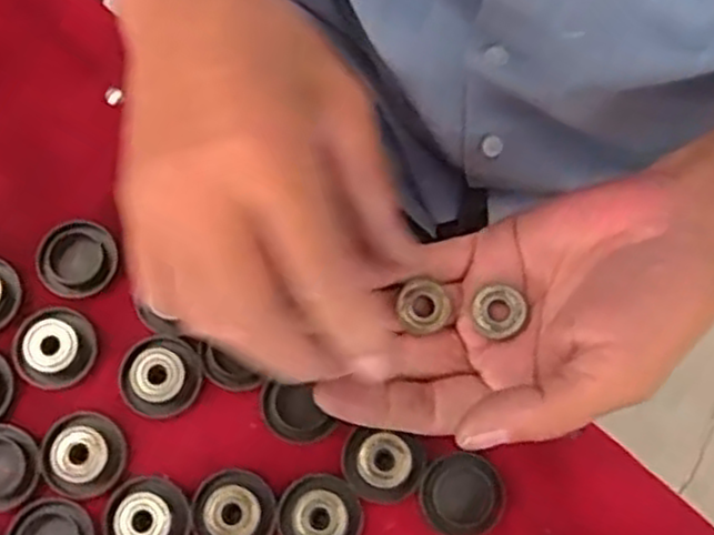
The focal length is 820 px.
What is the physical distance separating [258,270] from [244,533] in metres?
0.119

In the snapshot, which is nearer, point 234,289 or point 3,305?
point 234,289

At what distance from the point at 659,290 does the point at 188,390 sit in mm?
183

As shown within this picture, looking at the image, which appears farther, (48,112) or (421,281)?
(48,112)

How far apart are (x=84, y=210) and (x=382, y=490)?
173 millimetres

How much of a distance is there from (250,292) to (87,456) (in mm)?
115

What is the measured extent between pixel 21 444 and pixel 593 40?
28.7 cm

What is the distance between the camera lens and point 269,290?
0.261 meters

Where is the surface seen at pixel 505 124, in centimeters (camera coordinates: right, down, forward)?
(7.7, -7.4, 43.0)

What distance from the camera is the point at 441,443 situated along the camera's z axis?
0.333 metres

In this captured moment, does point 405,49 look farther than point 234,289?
Yes

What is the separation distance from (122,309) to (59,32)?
0.133 m

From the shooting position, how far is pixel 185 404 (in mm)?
333

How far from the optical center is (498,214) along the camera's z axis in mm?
472

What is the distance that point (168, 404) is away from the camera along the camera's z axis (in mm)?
332

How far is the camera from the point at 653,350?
0.283 meters

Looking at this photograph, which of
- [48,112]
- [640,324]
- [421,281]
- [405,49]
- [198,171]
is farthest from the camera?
[405,49]

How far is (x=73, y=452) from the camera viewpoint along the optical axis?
322mm

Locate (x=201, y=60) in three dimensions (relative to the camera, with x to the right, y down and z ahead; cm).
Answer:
(-5.0, -6.7, 26.5)

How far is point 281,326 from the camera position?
267mm

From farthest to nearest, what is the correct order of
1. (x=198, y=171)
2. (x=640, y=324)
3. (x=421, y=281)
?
(x=421, y=281)
(x=640, y=324)
(x=198, y=171)

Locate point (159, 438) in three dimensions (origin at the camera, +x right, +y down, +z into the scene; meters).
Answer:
(-0.080, 0.069, 0.329)

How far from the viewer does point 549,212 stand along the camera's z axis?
32.6cm
